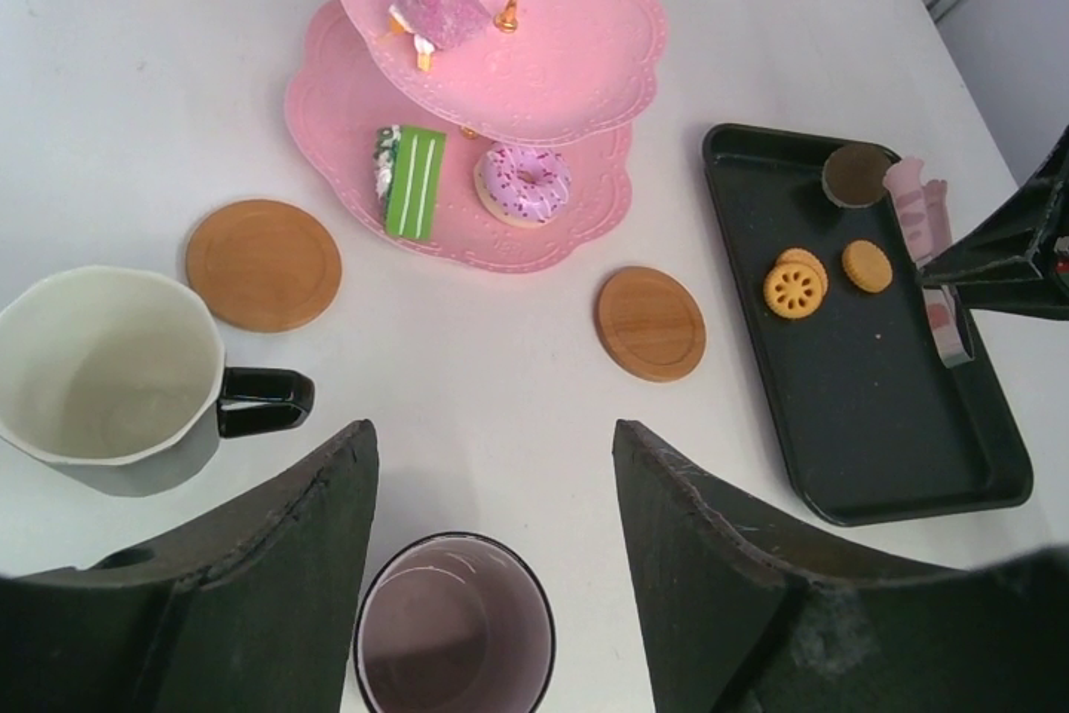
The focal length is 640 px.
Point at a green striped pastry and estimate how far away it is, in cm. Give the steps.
Pixel: (409, 144)
Edges: (396, 234), (413, 126)
Size in pixels = sqrt((413 - 396)^2 + (234 - 126)^2) = 109 px
Physical size: about 6.9 cm
Distance = focal length * physical size / size in pixels = 640 * 6.9 / 109 = 40.5 cm
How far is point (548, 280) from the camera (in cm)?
45.7
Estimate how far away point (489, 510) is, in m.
0.383
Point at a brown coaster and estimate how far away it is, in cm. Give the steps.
Pixel: (265, 259)
Edges: (186, 265), (340, 265)
Size in pixels = 340 - 186 = 154 px
Physical size: about 9.0 cm
Distance = focal length * physical size / size in pixels = 640 * 9.0 / 154 = 37.4 cm
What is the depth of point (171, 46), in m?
0.431
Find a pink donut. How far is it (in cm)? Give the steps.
Pixel: (523, 174)
Edges: (477, 180), (569, 192)
Size in pixels = sqrt((569 - 477)^2 + (192 - 180)^2) = 93 px
Physical size: about 6.6 cm
Distance = focal length * physical size / size in pixels = 640 * 6.6 / 93 = 45.4 cm
